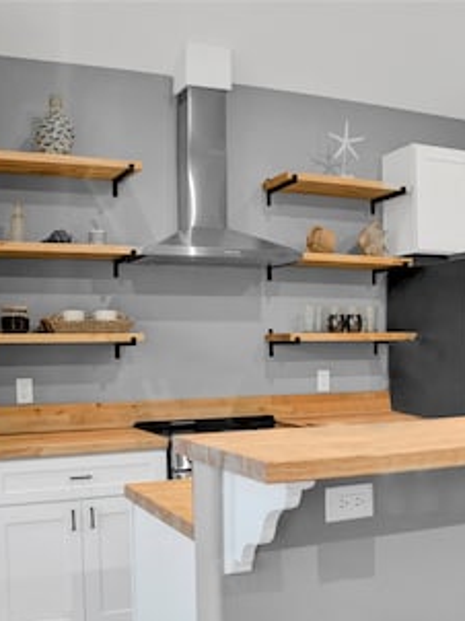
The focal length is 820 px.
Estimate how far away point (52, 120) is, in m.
3.732
